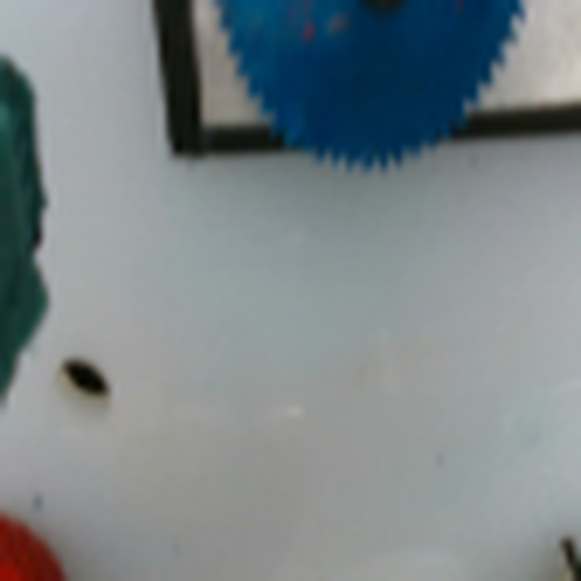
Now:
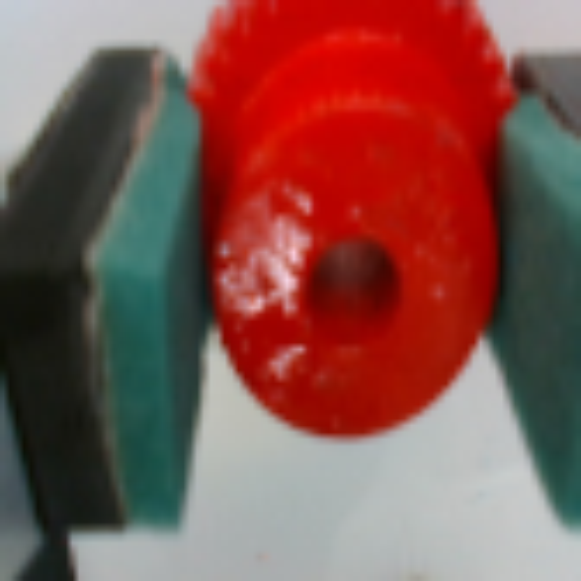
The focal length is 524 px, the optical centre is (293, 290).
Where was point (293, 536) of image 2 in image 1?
[270, 471]
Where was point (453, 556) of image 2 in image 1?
[440, 511]
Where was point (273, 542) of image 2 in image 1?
[248, 477]
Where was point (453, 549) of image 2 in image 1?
[440, 503]
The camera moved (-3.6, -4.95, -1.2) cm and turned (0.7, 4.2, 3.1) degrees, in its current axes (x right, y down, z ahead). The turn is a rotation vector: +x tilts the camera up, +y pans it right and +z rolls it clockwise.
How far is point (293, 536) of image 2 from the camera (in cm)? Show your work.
Match in image 1: (270, 471)
Lens distortion: too large to triangulate
Depth by eye ≈ 37.3 cm
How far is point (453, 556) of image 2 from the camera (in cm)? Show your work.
Match in image 1: (440, 511)
Lens distortion: too large to triangulate
Depth by eye ≈ 38.3 cm
